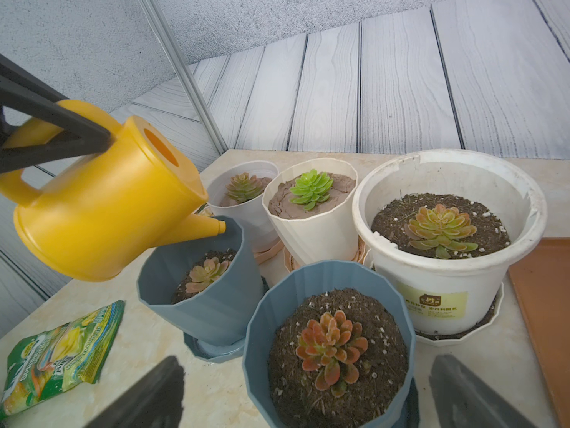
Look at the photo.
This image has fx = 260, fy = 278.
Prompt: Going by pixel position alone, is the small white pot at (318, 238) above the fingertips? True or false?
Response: True.

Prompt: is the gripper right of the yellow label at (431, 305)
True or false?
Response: False.

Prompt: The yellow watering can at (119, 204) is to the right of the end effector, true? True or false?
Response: False.

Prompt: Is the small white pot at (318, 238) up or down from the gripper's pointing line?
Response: Down.

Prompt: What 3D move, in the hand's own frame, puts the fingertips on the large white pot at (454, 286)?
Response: Right: 12.2 cm, down: 6.3 cm, forward: 11.0 cm.

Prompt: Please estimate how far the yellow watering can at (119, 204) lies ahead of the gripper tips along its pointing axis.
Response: Around 12.7 cm.

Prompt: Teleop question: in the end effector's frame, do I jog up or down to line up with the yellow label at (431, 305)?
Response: Down.

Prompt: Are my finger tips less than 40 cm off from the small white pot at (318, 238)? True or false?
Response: True.

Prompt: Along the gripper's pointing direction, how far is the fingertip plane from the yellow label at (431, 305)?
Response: Around 12.5 cm.

